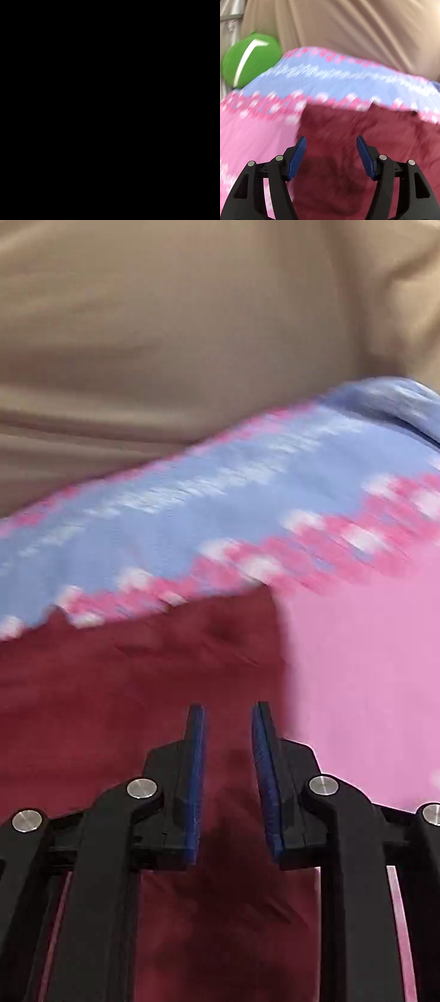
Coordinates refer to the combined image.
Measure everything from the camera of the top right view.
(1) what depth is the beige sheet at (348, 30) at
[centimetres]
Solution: 36.5 cm, roughly.
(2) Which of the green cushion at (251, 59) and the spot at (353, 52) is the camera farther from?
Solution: The spot at (353, 52) is deeper.
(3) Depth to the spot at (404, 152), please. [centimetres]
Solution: 15.7 cm from the camera.
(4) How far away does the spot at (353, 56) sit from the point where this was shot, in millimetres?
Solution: About 474 mm from the camera.
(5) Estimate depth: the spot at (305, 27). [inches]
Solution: Somewhere near 14.4 in.
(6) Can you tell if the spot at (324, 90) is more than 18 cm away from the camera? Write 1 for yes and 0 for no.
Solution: 1
